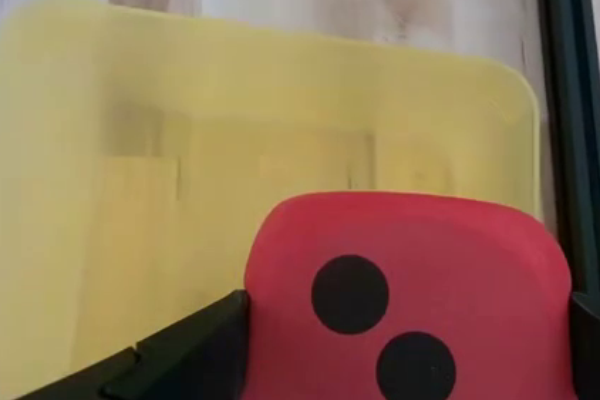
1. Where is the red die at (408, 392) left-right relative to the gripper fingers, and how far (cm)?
left by 0.1 centimetres
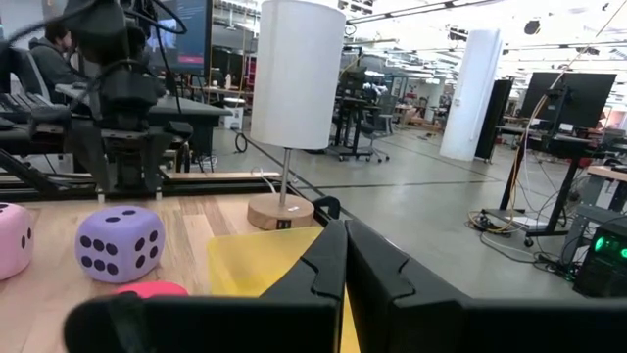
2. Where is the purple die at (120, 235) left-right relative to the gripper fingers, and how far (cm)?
left by 25.5 centimetres
